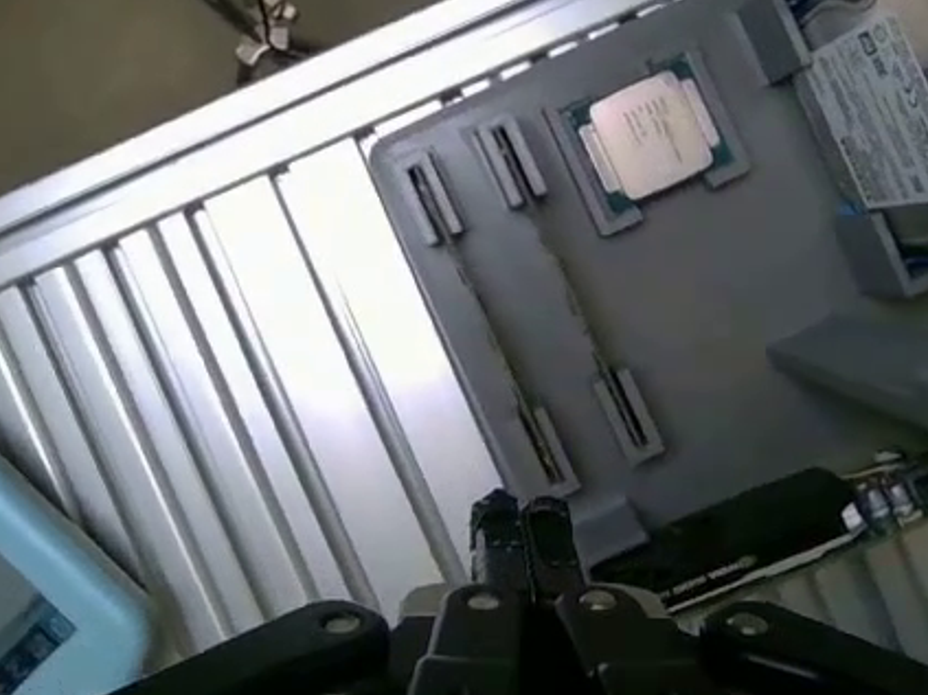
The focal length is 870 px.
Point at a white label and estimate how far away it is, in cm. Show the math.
Pixel: (876, 101)
Edges: (847, 34), (921, 202)
Size in pixels = √((921 - 847)² + (202 - 34)²) = 184 px
Real size ≈ 6.1 cm
Distance = focal length · real size / size in pixels = 870 · 6.1 / 184 = 28.8 cm
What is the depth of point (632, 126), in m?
0.335
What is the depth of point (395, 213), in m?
0.356
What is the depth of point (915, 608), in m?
0.359
